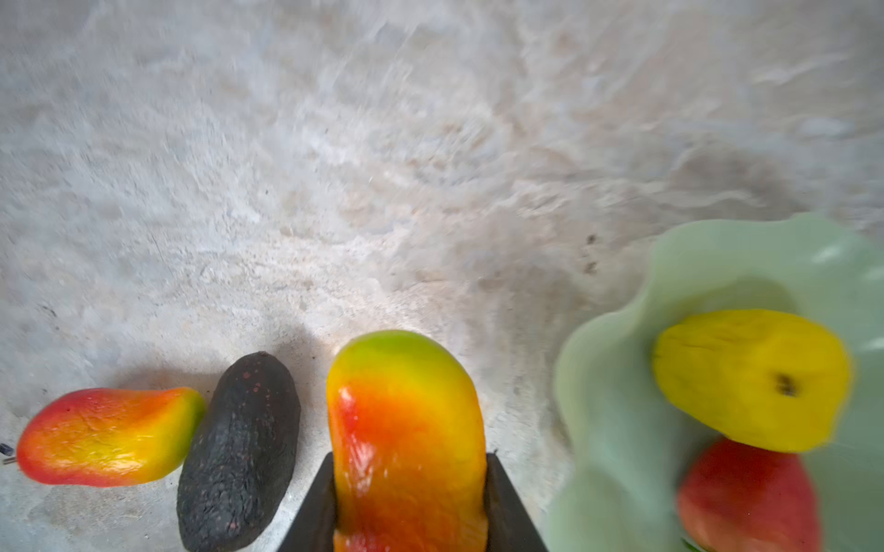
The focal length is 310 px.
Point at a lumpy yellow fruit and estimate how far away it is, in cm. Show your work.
Pixel: (756, 370)
Edge pixels: (734, 440), (766, 310)
Apparent size = sqrt((766 - 734)^2 + (440 - 310)^2) = 134 px
Actual size ≈ 6.3 cm
Depth = focal length * actual size / apparent size = 310 * 6.3 / 134 = 14.6 cm
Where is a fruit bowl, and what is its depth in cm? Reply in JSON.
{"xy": [627, 507], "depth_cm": 19.5}
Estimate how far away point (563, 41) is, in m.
0.213
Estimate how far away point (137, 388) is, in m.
0.190
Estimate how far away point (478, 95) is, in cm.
20.9
